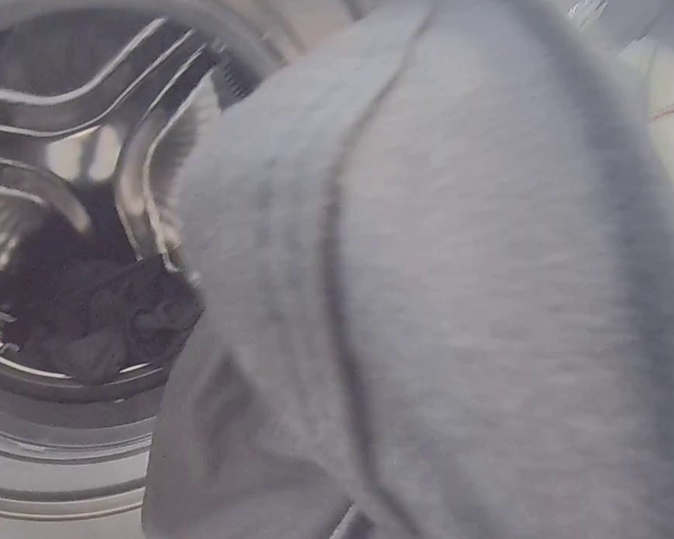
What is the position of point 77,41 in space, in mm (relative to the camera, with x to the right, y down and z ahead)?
(-302, -245, 377)

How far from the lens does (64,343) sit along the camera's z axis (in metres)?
0.312

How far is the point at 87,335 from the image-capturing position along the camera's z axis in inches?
12.85

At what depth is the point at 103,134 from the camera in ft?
1.409

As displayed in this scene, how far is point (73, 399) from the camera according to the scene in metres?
0.294

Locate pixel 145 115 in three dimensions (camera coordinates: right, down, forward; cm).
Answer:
(-23.7, -18.1, 45.1)

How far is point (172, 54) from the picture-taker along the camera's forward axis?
17.62 inches

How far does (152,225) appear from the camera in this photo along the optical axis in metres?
0.513

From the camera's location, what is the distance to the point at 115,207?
1.552ft

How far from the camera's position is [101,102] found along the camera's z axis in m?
0.415

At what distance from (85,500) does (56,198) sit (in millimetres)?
327

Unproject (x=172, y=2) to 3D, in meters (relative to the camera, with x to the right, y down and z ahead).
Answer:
(-0.096, -0.142, 0.189)

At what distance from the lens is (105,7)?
172 millimetres
